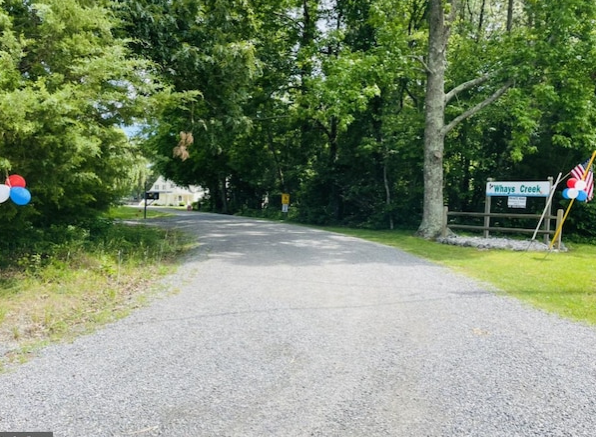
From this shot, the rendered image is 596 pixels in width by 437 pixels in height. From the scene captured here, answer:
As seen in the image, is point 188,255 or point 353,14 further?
point 353,14

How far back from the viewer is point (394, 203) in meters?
18.5

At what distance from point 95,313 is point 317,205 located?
1709 cm

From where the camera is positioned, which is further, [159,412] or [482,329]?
[482,329]

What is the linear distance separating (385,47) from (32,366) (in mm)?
13650

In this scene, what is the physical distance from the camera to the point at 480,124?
16034mm

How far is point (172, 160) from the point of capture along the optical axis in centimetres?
3264

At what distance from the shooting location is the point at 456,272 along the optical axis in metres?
8.30

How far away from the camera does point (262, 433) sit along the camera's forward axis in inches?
107

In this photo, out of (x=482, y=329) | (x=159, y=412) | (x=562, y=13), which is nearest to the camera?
(x=159, y=412)

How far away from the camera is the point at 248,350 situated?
4.14 meters

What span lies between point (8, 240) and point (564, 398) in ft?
28.3

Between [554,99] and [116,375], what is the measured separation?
1388 cm

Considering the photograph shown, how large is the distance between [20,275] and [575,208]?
17071 mm

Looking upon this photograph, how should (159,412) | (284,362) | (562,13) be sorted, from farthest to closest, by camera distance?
(562,13) > (284,362) > (159,412)

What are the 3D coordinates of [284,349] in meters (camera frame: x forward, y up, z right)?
(4.18, -1.32, -0.14)

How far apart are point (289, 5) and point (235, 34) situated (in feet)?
26.4

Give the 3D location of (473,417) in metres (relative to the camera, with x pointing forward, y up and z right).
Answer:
(2.94, -1.41, 1.25)

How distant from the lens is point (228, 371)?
3651mm

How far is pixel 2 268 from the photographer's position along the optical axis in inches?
276

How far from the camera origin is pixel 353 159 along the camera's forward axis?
19.8 metres

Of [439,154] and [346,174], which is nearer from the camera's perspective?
[439,154]

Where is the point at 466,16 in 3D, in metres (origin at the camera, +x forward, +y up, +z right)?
(23.65, 11.42, 9.56)
